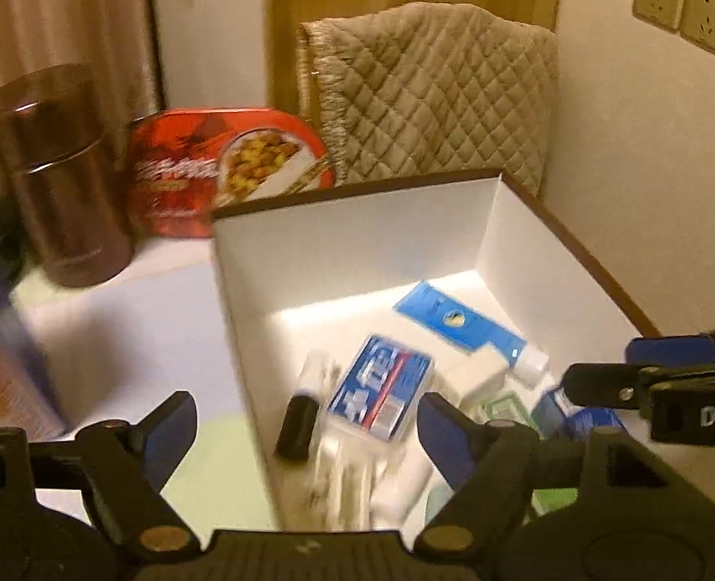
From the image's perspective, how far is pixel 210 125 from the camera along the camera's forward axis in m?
0.41

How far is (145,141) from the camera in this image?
0.41 meters

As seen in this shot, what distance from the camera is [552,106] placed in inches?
26.45

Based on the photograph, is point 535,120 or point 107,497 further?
point 535,120

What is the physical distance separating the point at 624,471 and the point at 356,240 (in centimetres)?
31.3

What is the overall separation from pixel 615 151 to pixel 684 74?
0.19 meters

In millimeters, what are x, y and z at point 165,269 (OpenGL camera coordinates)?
(-182, 20, -434)

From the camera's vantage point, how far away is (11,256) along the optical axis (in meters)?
0.39

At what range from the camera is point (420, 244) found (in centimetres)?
40.7

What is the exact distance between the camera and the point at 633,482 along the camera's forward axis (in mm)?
76

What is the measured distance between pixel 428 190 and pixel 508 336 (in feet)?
0.44

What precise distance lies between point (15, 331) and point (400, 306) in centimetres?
30.5

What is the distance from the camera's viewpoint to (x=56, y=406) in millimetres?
299

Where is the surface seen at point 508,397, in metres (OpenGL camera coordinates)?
(0.098, -0.068, -0.296)

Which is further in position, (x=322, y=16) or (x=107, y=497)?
(x=322, y=16)

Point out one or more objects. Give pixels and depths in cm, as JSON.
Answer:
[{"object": "blue-and-white pack", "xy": [378, 382], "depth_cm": 32.5}, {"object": "small dark-capped bottle", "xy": [305, 409], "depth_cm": 30.9}, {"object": "blue tube", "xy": [457, 317], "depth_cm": 40.5}]

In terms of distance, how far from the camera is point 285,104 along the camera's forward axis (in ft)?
1.76

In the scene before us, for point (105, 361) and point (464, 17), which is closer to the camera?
point (105, 361)
